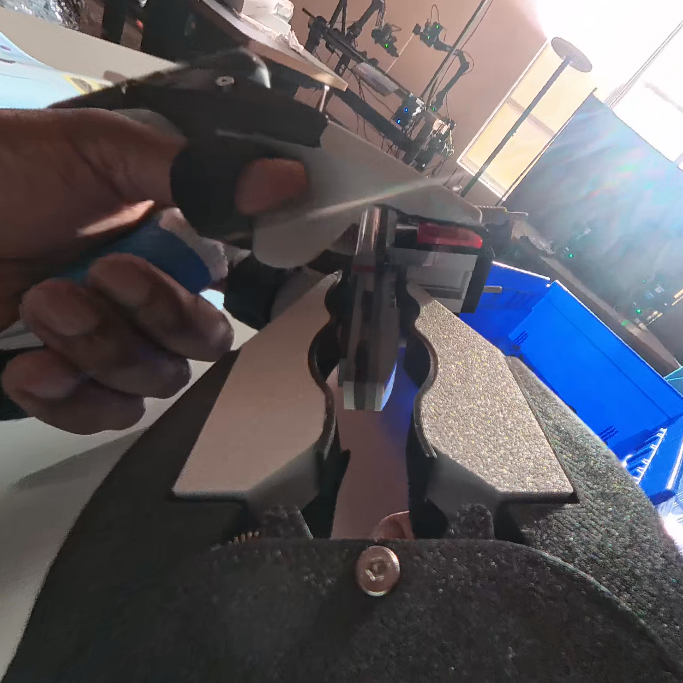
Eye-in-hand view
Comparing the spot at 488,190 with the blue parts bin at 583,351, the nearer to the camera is the blue parts bin at 583,351.
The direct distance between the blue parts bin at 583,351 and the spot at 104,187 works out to 20 inches.
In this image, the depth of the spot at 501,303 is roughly 17 inches.
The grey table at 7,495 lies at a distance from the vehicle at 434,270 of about 7 inches.
